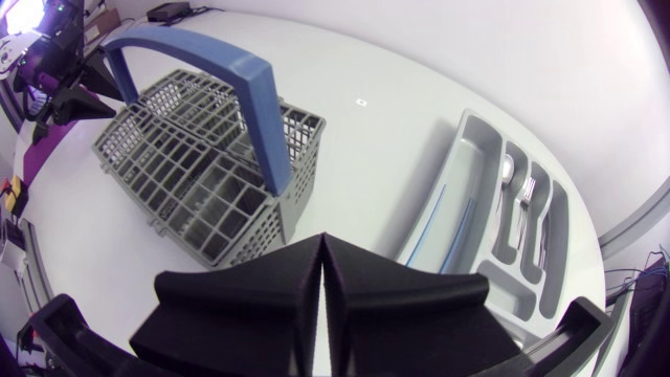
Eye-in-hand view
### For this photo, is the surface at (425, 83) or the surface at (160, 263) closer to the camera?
the surface at (160, 263)

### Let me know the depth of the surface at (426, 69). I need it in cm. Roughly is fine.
52 cm

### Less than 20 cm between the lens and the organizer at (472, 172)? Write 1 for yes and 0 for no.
0

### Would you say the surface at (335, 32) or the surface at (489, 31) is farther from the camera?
the surface at (335, 32)

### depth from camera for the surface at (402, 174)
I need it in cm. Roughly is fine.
33 cm

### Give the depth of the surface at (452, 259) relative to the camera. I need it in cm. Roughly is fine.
26 cm

